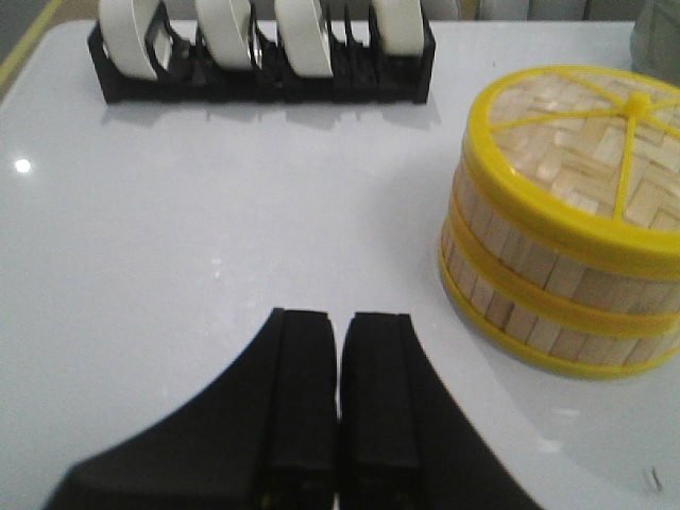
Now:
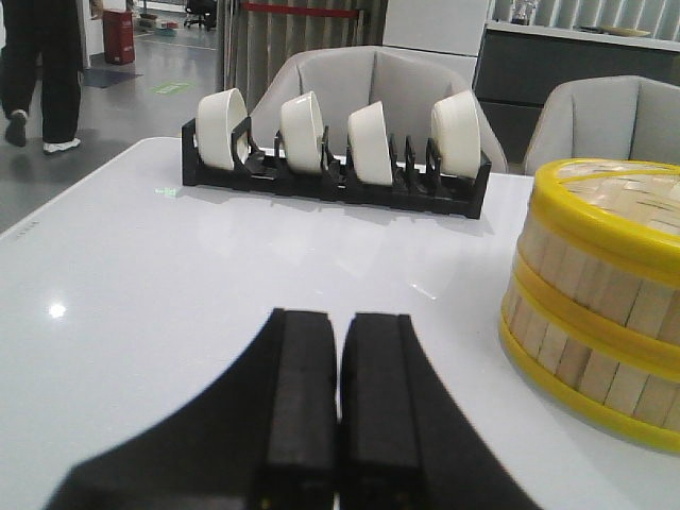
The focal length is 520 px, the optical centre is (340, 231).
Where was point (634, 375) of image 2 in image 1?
[551, 325]
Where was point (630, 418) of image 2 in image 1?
[547, 356]
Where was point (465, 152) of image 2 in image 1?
[408, 32]
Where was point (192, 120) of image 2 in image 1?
[96, 28]
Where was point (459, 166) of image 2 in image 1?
[402, 47]
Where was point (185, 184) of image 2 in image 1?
[108, 101]
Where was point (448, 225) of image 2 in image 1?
[395, 119]
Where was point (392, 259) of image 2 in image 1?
[337, 179]
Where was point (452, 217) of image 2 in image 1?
[398, 105]
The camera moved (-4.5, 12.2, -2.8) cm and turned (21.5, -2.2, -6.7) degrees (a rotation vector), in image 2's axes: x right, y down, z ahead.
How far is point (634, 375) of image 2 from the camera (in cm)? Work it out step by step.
Match in image 1: (551, 325)
Lens distortion: small
With the camera's turn undone = (551, 325) rotated by (-21.5, 2.2, 6.7) degrees = (585, 589)
Shift in y = 589 − 375 = 214 px
Pixels from centre = 589 − 231 = 358 px
Depth = (focal length × move down − pixels from centre × move ahead) / shift = (520 × 12.2 − 358 × (-2.8)) / 214 = (6344 − (-1002.4)) / 214 = 7346.4 / 214 = 34.3 cm
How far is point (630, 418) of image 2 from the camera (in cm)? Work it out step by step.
Match in image 1: (547, 356)
Lens distortion: small
With the camera's turn undone = (547, 356) rotated by (-21.5, 2.2, 6.7) degrees = (582, 633)
Shift in y = 633 − 418 = 215 px
Pixels from centre = 633 − 231 = 402 px
Depth = (focal length × move down − pixels from centre × move ahead) / shift = (520 × 12.2 − 402 × (-2.8)) / 215 = (6344 − (-1125.6)) / 215 = 7469.6 / 215 = 34.7 cm
